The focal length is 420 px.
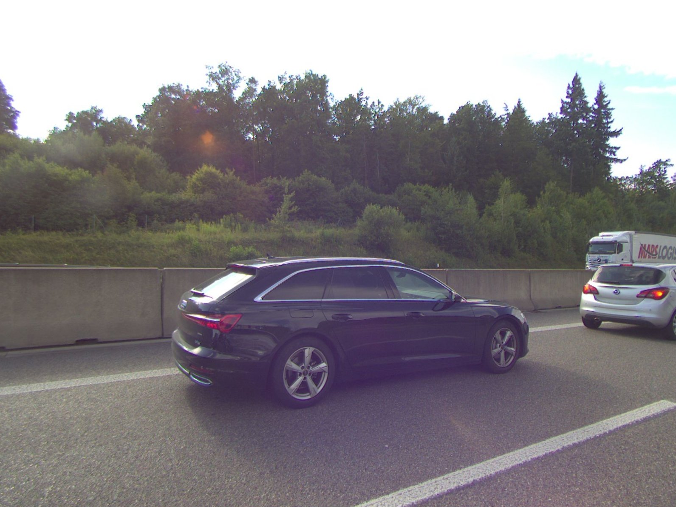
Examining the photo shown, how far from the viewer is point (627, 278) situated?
8.66 m

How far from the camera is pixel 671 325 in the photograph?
8.38 m

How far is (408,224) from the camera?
46.0m

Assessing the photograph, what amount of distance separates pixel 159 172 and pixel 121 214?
15.7 m

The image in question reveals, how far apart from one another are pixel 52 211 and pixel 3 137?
89.5 feet

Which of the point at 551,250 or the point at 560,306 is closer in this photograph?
the point at 560,306

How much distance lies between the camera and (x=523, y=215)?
5220 cm

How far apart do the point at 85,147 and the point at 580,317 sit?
191 ft

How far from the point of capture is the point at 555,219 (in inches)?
2108

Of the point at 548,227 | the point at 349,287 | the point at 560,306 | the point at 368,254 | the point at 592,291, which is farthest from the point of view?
the point at 548,227

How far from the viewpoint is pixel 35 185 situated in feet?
101

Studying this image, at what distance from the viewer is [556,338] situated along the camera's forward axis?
784 centimetres

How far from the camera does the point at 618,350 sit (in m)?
7.88

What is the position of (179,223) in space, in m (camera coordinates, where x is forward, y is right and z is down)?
(33.92, -13.10, -2.35)

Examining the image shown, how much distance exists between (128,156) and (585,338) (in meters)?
56.6

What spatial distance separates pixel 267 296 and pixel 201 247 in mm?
26150

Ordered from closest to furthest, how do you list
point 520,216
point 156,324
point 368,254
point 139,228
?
point 156,324, point 139,228, point 368,254, point 520,216

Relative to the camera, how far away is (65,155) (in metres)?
48.5

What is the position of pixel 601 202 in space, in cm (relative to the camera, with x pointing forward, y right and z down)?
(6790, 4156, -776)

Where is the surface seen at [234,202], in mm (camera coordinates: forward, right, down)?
(39519, -9876, -4676)

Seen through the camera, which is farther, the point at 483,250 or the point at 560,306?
the point at 483,250

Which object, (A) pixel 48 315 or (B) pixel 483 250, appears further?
(B) pixel 483 250

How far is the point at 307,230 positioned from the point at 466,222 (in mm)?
18940
